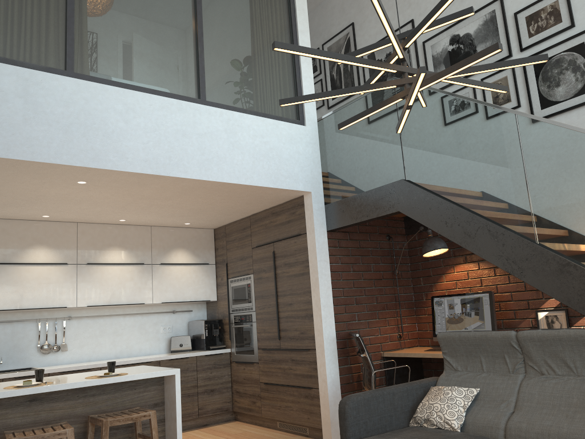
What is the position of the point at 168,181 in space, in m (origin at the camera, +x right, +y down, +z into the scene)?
(-1.07, -0.33, 4.36)

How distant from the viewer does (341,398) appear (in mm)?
4829

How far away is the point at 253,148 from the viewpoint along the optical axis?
478cm

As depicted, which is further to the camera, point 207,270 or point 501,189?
point 207,270

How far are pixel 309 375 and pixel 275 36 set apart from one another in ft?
11.4

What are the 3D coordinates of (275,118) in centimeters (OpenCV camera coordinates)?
(-17, -101, 504)

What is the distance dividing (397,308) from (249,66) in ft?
9.80

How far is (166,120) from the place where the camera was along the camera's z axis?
4.30 metres

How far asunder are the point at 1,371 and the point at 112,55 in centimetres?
340

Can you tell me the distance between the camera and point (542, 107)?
462cm

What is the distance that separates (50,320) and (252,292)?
7.41 ft

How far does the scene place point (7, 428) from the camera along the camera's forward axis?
3.39 metres

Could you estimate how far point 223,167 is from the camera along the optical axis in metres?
4.54

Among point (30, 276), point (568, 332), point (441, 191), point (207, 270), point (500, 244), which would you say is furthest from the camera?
point (207, 270)

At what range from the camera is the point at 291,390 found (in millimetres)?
5199

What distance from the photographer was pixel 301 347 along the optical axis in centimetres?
511

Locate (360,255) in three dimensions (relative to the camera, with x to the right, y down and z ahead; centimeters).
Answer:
(72, 38, 536)

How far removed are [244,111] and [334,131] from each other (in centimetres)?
96

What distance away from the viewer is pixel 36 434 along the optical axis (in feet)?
10.1

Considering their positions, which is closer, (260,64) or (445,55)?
(260,64)

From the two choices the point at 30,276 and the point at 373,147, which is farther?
the point at 30,276

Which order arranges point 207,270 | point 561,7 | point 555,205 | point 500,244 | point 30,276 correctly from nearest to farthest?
1. point 555,205
2. point 500,244
3. point 561,7
4. point 30,276
5. point 207,270

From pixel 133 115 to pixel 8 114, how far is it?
906 mm
